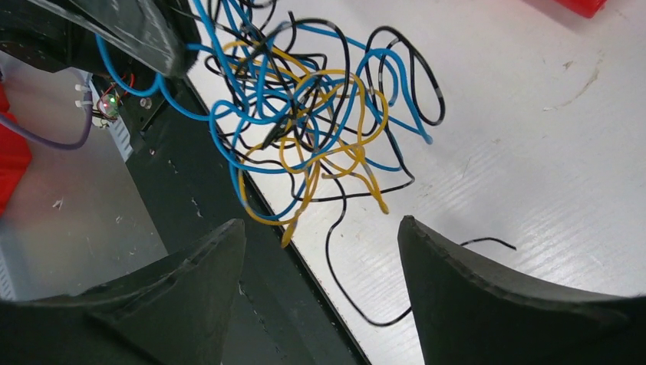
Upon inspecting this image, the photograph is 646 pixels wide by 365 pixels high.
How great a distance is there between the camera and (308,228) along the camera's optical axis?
0.935 feet

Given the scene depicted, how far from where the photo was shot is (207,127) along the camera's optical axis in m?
0.342

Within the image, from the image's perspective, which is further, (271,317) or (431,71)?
(271,317)

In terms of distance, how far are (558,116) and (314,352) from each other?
0.253m

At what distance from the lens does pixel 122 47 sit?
4.42 inches

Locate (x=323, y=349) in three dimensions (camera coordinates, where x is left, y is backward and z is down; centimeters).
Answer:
(0.0, -27.4, 14.0)

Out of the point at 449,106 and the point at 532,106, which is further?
the point at 449,106

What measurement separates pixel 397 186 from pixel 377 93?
0.241 feet

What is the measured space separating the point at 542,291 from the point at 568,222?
17.2 cm

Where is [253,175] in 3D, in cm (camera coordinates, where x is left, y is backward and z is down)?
(6.7, -31.6, -0.7)

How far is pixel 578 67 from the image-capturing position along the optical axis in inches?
7.96

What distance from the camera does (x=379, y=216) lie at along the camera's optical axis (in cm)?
25.6

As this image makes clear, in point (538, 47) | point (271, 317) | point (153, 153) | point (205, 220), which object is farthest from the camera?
point (153, 153)

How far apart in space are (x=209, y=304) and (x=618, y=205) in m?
0.229

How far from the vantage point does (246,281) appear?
1.032 ft

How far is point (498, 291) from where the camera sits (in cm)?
6.9

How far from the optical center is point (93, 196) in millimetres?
430

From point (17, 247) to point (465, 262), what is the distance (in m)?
0.682

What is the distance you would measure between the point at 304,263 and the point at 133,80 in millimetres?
303

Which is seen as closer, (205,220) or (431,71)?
(431,71)

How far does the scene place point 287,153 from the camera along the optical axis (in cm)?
29.6

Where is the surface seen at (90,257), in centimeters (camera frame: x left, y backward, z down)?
(30.7, -42.8, 9.9)

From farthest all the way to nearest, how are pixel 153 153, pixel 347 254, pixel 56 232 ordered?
pixel 56 232, pixel 153 153, pixel 347 254
